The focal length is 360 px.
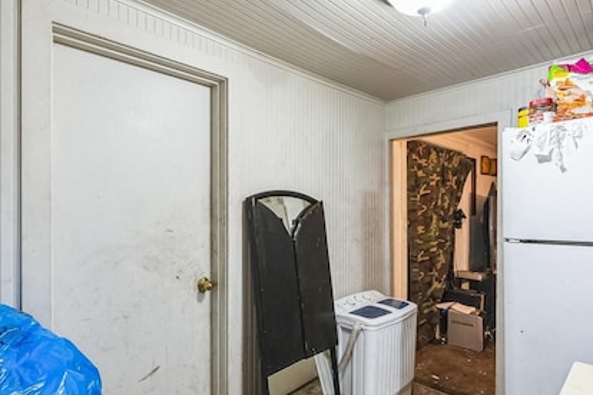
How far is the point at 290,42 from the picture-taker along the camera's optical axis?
198cm

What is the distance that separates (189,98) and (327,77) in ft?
3.57

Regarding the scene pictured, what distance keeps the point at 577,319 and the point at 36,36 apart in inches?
94.2

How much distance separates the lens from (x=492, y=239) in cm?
530

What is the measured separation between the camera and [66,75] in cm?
138

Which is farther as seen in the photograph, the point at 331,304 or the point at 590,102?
the point at 331,304

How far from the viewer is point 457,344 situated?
3.64 m

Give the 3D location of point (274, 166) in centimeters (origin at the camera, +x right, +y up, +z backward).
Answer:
(-15, 18, -213)

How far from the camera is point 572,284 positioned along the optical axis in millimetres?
1614

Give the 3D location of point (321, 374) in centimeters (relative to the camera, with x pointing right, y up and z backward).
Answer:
(14, -110, -221)

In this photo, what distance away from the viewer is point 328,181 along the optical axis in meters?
2.55

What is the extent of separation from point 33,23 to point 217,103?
88 centimetres

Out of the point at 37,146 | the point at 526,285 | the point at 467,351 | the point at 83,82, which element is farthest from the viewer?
the point at 467,351

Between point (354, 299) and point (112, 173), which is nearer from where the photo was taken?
point (112, 173)

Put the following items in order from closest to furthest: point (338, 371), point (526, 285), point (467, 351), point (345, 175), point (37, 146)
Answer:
point (37, 146) → point (526, 285) → point (338, 371) → point (345, 175) → point (467, 351)

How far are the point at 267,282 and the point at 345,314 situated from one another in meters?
0.67

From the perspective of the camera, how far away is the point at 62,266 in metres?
1.33

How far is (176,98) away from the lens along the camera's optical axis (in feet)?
5.78

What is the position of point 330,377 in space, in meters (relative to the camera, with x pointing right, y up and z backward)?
(0.19, -1.12, -2.22)

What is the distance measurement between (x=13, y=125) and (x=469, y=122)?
2723 millimetres

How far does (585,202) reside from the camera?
5.21 feet

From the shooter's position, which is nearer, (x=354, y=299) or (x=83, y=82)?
(x=83, y=82)

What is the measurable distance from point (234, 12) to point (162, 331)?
1.57 metres
